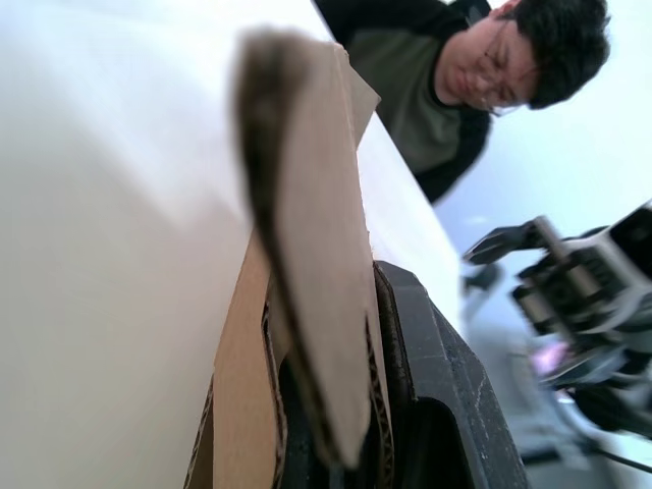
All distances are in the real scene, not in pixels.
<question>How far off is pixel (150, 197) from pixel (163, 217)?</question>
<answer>Close to 1.0 cm.</answer>
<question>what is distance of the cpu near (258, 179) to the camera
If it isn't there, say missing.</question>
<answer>missing</answer>
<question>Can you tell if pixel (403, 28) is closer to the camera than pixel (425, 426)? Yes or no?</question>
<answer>No.</answer>
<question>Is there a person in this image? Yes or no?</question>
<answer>Yes.</answer>
